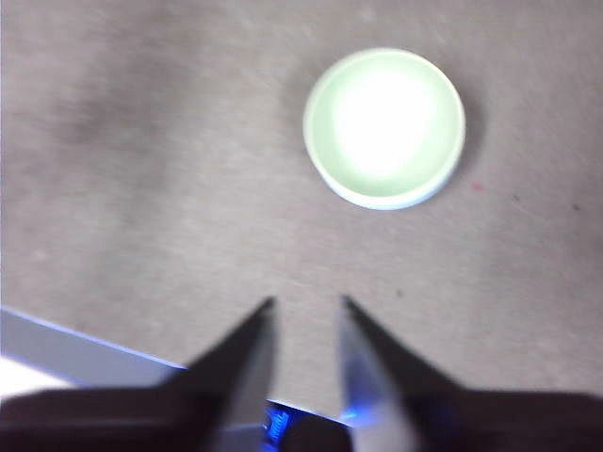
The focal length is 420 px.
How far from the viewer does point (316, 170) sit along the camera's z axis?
466 mm

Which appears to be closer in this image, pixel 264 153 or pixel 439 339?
pixel 439 339

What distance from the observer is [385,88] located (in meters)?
0.418

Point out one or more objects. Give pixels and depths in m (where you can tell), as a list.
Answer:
- pale strip [86, 349]
- pale green bowl [383, 123]: 0.454 m
- dark grey table [142, 169]: 0.504 m

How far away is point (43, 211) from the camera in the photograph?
1.684 feet

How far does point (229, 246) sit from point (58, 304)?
0.674ft

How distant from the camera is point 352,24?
1.655ft

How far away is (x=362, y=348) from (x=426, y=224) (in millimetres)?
348

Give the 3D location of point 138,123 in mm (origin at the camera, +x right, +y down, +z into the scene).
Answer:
(-209, -124, 522)

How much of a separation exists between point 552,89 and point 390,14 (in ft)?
0.648

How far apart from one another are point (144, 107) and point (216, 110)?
3.71 inches

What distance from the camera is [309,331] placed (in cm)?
42.2

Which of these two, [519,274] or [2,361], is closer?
[519,274]

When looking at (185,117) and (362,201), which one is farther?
(185,117)

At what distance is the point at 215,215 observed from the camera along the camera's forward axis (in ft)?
1.552

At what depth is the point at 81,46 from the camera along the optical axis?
571 millimetres

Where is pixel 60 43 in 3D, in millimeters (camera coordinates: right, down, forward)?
(-337, -246, 579)

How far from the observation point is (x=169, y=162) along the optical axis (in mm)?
501
